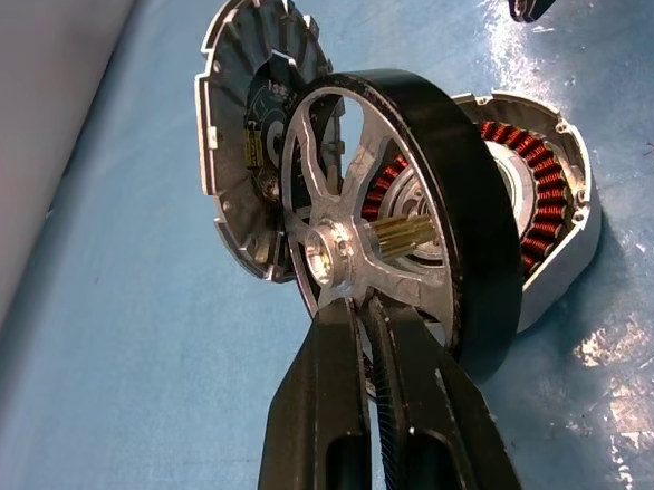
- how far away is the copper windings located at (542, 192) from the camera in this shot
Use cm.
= 14.4
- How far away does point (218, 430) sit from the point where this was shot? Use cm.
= 22.2
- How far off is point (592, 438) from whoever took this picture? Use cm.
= 13.2
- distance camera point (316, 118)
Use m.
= 0.122
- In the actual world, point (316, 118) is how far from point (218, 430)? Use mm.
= 172
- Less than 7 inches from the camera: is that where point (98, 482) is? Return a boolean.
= False
